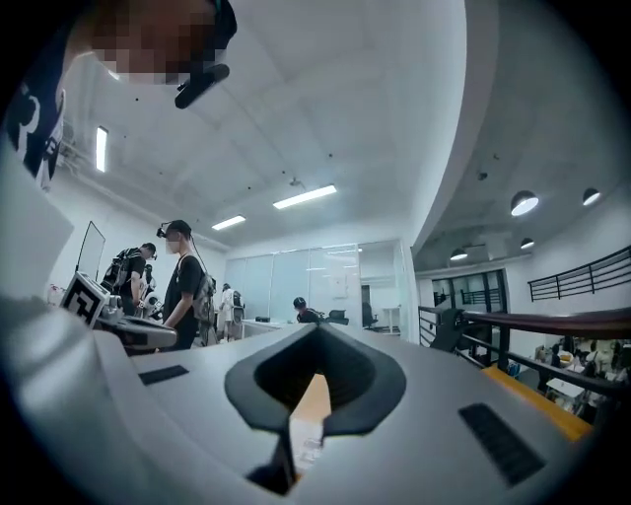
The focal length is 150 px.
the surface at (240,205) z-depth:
419.7 cm
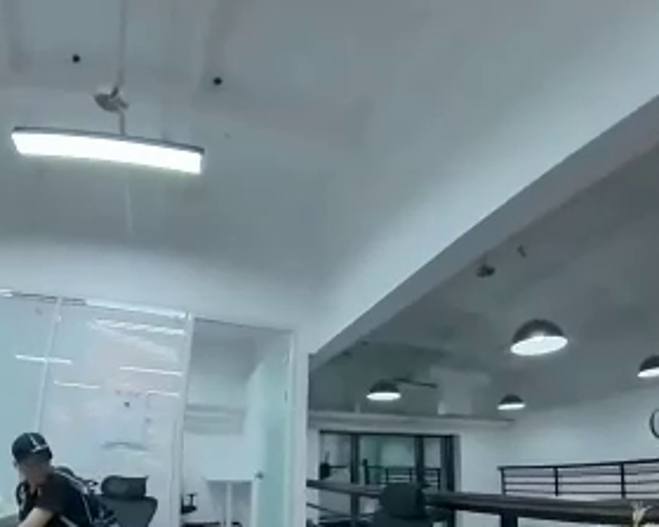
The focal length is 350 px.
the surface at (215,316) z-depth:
328.4 cm
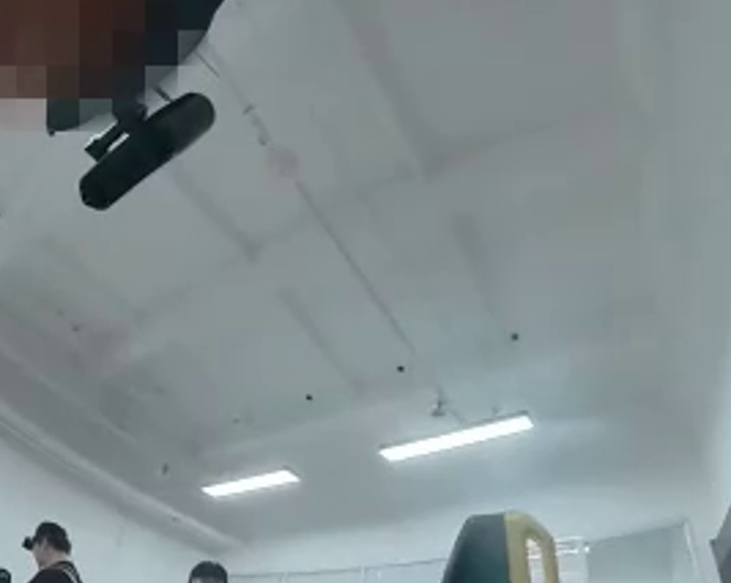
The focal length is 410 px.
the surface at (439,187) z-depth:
287.8 cm
